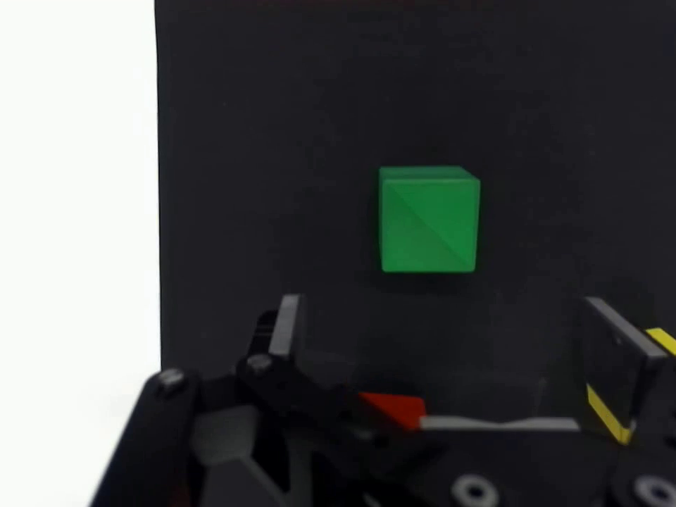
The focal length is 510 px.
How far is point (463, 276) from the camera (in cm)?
33.2
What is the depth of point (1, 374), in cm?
37.1
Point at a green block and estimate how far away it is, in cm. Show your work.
Location: (427, 194)
Edge pixels: (379, 219), (477, 219)
Size in the image = 477 - 379 = 98 px
Physical size: about 4.9 cm
Depth = focal length * physical size / size in the image = 510 * 4.9 / 98 = 25.5 cm
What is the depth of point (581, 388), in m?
0.356
